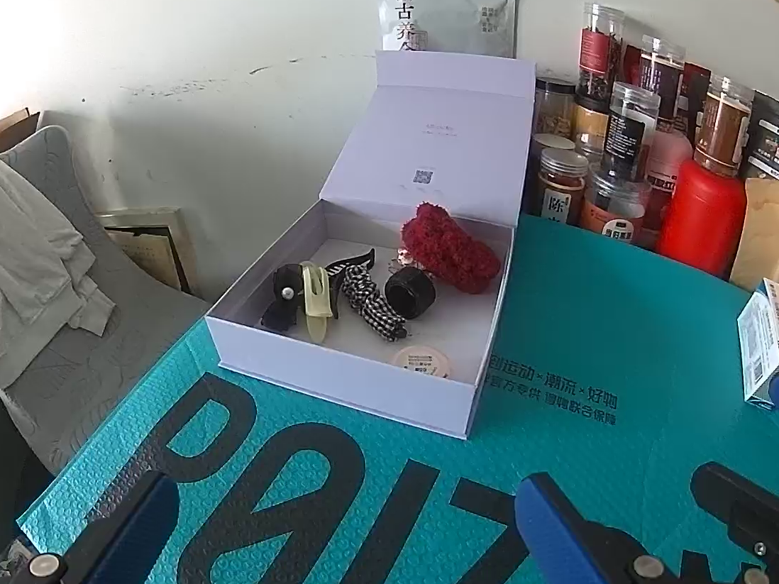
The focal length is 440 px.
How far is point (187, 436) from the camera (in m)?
0.343
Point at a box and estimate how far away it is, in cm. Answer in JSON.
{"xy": [443, 129], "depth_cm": 49.7}
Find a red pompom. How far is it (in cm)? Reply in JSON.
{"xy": [435, 238], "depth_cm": 39.0}
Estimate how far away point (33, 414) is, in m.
0.649
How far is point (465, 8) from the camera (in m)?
0.468
